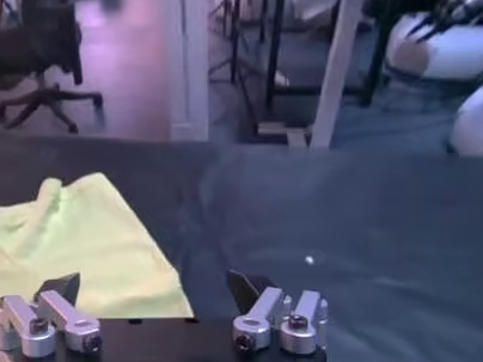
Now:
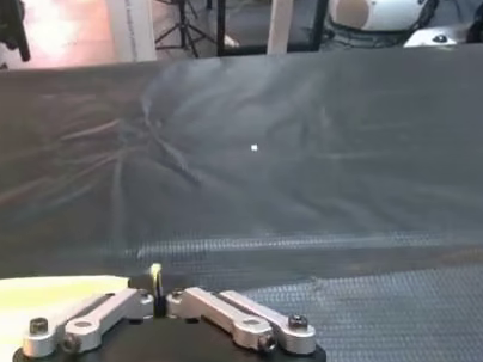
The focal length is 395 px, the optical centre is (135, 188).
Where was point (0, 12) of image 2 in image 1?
[59, 39]
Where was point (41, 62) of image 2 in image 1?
[92, 86]
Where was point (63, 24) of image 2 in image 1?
[116, 48]
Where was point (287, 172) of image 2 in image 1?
[338, 293]
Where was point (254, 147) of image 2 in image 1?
[308, 259]
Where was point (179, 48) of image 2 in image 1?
[229, 83]
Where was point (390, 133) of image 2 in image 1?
[446, 260]
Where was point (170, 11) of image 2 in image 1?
[222, 45]
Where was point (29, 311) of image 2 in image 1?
out of view
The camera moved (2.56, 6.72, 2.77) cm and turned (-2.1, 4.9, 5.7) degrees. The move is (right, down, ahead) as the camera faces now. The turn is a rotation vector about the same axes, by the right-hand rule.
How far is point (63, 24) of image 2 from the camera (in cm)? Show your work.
In image 1: (116, 48)
Lens distortion: small
With the camera's turn undone = (116, 48) rotated by (2.1, -4.9, -5.7) degrees = (67, 34)
Shift in y = 34 - 24 = 10 px
Pixels from centre = 34 - 188 = -154 px
Depth = (focal length * move down - pixels from centre * move ahead) / shift = (395 * 6.72 - (-154) * 2.77) / 10 = (2654.4 - (-426.58)) / 10 = 3080.98 / 10 = 308.1 cm
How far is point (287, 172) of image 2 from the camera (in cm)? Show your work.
In image 1: (338, 293)
Lens distortion: small
With the camera's turn undone = (338, 293) rotated by (2.1, -4.9, -5.7) degrees = (304, 256)
Shift in y = 256 - 172 = 84 px
Pixels from centre = 256 - 188 = 68 px
Depth = (focal length * move down - pixels from centre * move ahead) / shift = (395 * 6.72 - 68 * 2.77) / 84 = (2654.4 - 188.36) / 84 = 2466.04 / 84 = 29.4 cm
